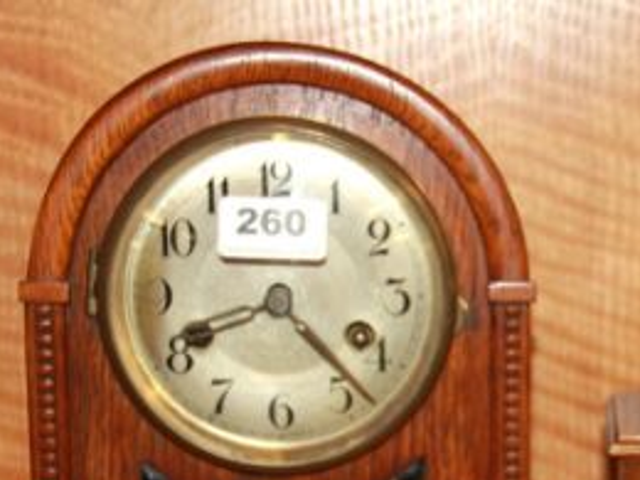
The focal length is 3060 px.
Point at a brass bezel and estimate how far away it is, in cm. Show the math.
Location: (185, 417)
Edges: (212, 129), (313, 468)
Size in the image = sqrt((313 - 212)^2 + (468 - 129)^2) = 354 px
True size ≈ 13.8 cm
Distance = focal length * true size / size in the image = 3060 * 13.8 / 354 = 119.3 cm
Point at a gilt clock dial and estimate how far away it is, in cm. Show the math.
Location: (276, 294)
Edges: (126, 205), (429, 382)
Size in the image = sqrt((429 - 126)^2 + (382 - 205)^2) = 351 px
True size ≈ 13.6 cm
Distance = focal length * true size / size in the image = 3060 * 13.6 / 351 = 118.6 cm
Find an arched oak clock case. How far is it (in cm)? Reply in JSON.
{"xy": [131, 466], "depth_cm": 120.2}
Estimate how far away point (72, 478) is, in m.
1.199
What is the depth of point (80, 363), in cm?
119.2
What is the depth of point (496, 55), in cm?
134.1
